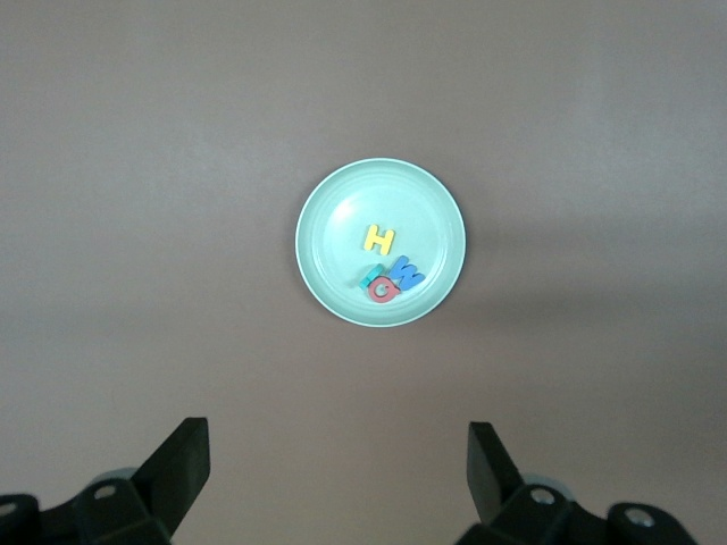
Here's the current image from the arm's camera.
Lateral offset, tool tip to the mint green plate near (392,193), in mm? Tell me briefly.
From here, 40 millimeters right.
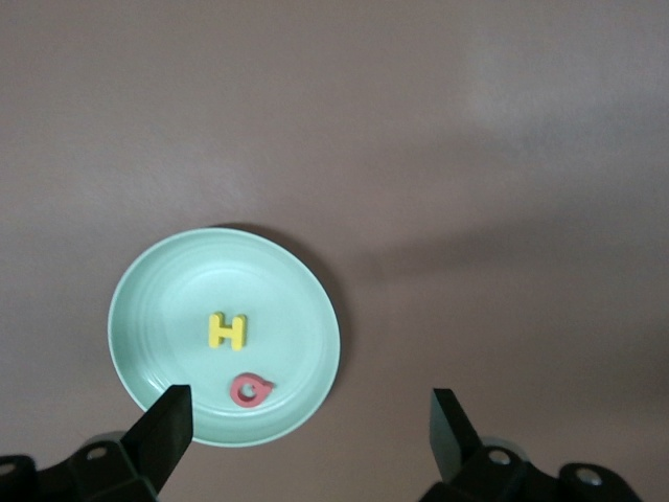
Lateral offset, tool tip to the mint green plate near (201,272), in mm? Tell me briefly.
From here, 109 millimeters left.
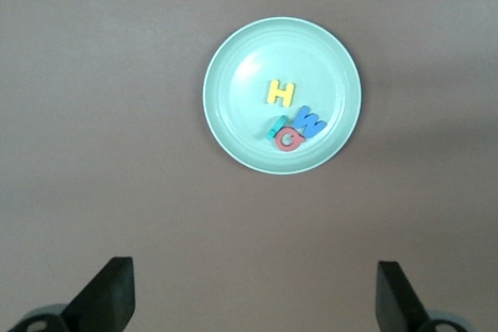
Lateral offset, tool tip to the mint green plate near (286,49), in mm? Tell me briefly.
From here, 16 millimeters right.
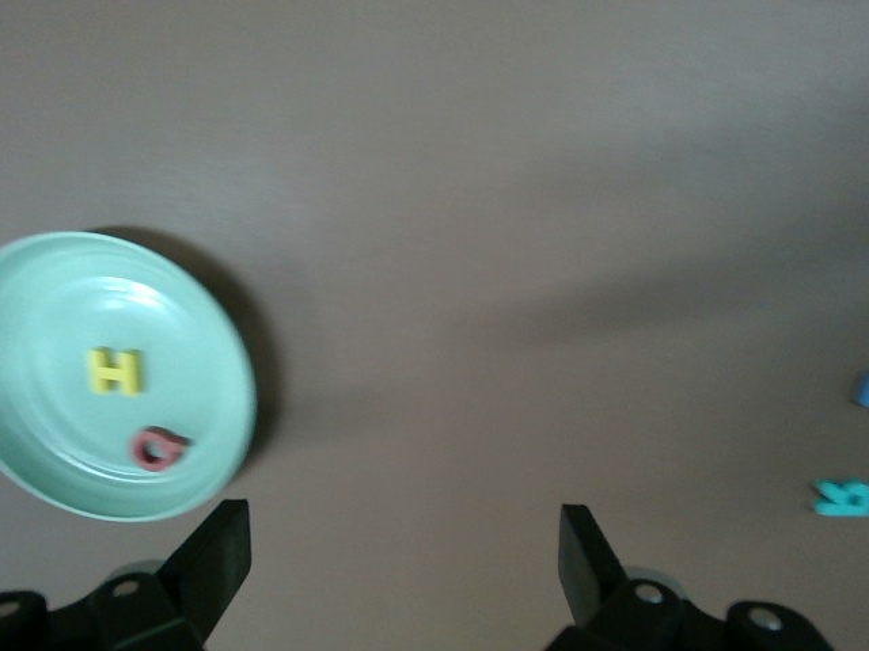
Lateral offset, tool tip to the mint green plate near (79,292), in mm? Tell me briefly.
From here, 226 millimeters left.
